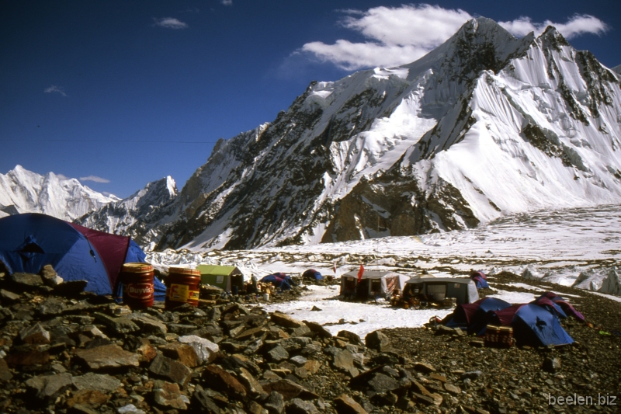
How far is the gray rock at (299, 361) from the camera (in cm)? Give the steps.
Edge pixels: (289, 359), (307, 359)
Physical size ≈ 30.3 cm
Size in the image = 307 - 289 = 18 px
Focal length ≈ 440 px
Distance = focal length × physical size / size in the image = 440 × 30.3 / 18 = 740.7 cm
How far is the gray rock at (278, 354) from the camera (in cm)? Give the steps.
Edge pixels: (269, 360), (285, 349)
Physical size ≈ 31.7 cm
Size in the image = √((285 - 269)² + (360 - 349)²) = 19 px
Distance = focal length × physical size / size in the image = 440 × 31.7 / 19 = 734.1 cm
